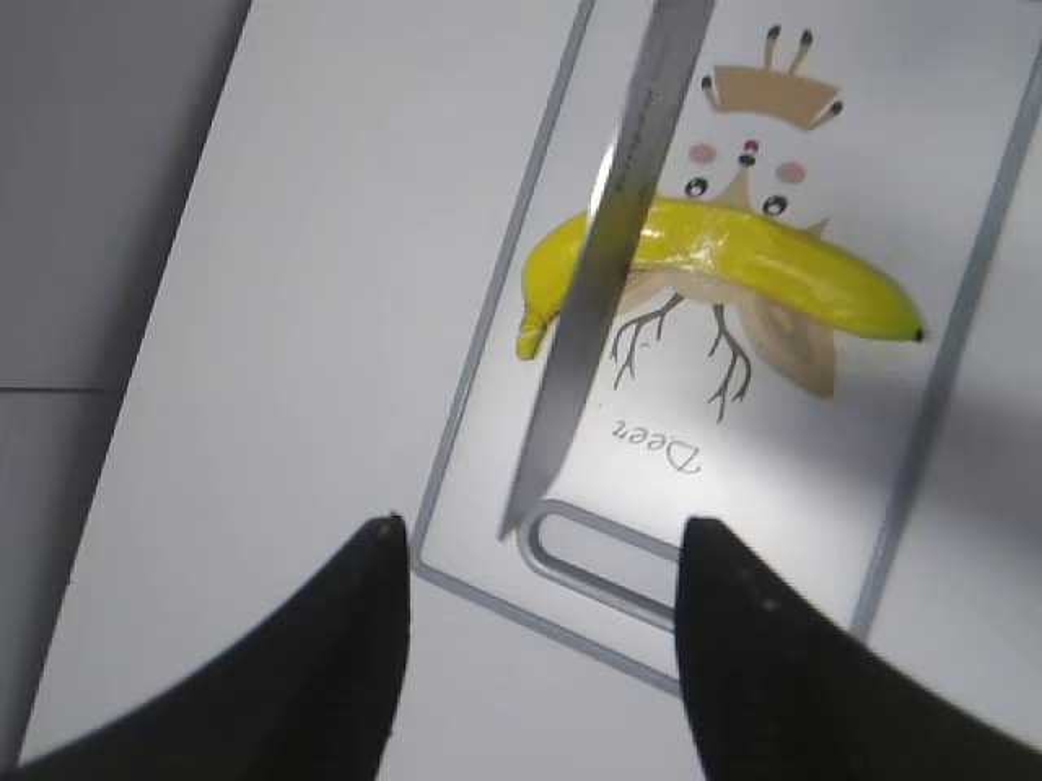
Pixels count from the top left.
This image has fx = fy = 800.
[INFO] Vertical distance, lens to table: 39 cm.
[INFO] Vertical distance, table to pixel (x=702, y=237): 3 cm.
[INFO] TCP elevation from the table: 28 cm.
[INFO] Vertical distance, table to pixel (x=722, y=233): 3 cm.
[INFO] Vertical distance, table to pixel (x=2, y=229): 9 cm.
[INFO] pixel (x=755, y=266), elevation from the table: 3 cm.
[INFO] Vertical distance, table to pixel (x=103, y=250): 2 cm.
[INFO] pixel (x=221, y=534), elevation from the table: 0 cm.
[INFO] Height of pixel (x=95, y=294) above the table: 2 cm.
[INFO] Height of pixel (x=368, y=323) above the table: 0 cm.
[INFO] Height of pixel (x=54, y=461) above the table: 2 cm.
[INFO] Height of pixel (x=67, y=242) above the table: 5 cm.
